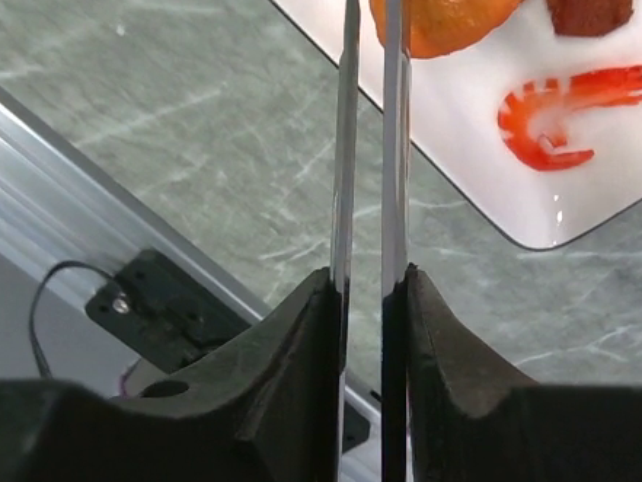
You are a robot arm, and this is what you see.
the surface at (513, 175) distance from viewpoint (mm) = 272
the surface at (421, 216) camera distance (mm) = 315
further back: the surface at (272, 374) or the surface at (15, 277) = surface at (15, 277)
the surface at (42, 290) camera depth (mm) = 387
